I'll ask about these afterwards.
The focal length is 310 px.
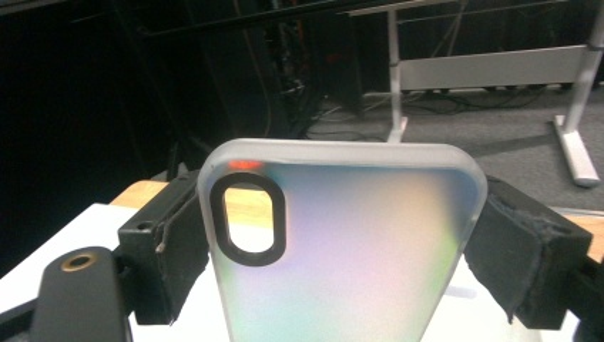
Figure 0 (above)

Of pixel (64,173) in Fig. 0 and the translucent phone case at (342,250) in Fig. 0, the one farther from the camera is pixel (64,173) in Fig. 0.
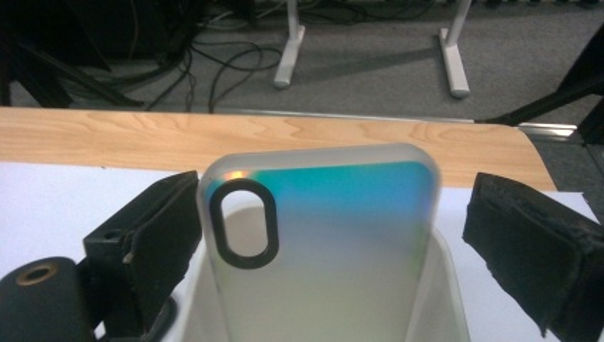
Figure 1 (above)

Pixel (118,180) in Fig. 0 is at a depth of 1347 mm.
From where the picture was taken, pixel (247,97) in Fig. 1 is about 1367 mm away.
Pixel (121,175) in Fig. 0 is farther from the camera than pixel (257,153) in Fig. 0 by 1294 mm.
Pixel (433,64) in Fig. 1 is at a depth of 1441 mm.
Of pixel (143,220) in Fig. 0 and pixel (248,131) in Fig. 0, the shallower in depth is pixel (143,220) in Fig. 0.
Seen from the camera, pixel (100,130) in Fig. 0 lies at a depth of 1256 mm.
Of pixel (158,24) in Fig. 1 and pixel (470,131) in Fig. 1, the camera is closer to pixel (470,131) in Fig. 1.
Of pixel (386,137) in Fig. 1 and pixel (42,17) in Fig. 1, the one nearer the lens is pixel (386,137) in Fig. 1.
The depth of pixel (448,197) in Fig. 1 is 246 mm.
